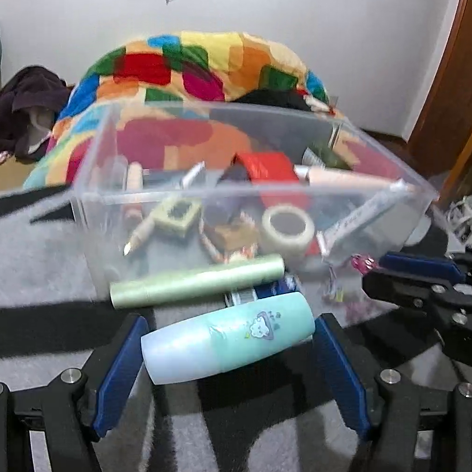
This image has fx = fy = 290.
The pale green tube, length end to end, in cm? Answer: 10.6 cm
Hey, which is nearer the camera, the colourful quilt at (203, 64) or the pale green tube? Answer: the pale green tube
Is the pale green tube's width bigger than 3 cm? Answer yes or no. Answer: no
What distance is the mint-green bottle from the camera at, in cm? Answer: 10.2 cm
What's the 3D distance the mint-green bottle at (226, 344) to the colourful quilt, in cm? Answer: 84.2 cm
